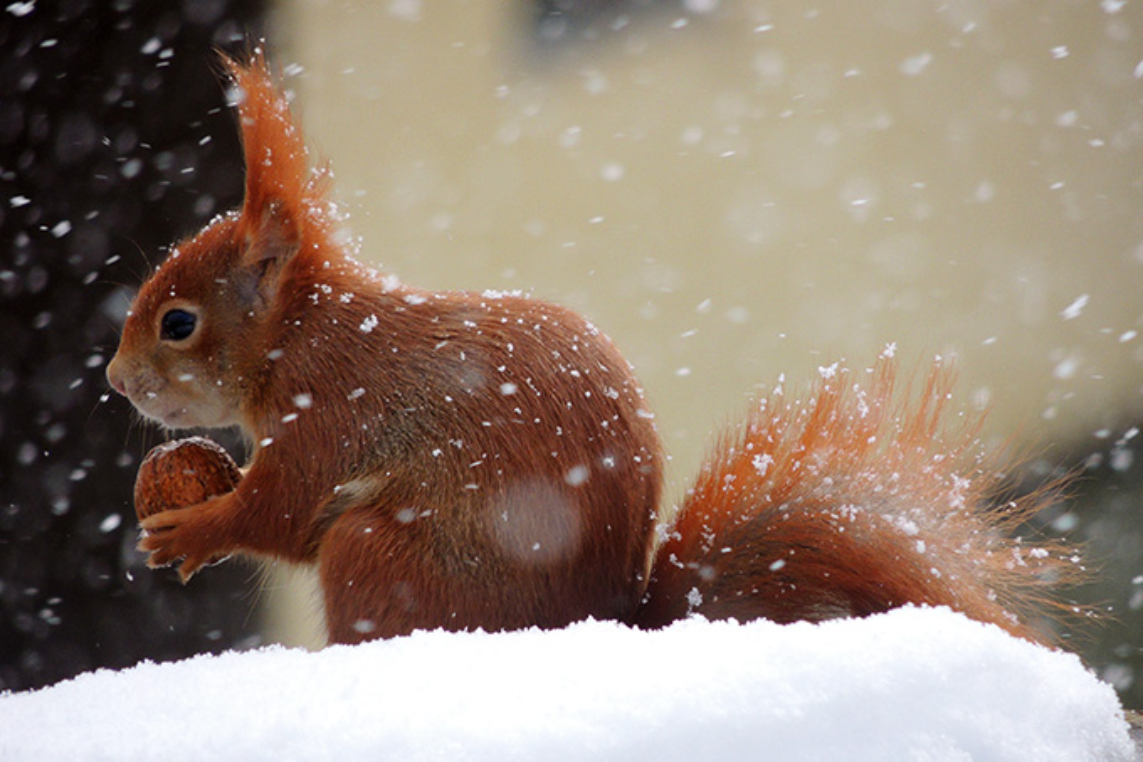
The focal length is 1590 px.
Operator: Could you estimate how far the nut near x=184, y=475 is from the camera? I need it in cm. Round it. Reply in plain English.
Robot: About 49 cm from the camera.
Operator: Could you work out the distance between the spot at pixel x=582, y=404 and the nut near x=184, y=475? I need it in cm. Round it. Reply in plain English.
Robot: It's about 13 cm.
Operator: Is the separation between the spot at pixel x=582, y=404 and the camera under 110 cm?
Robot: Yes.
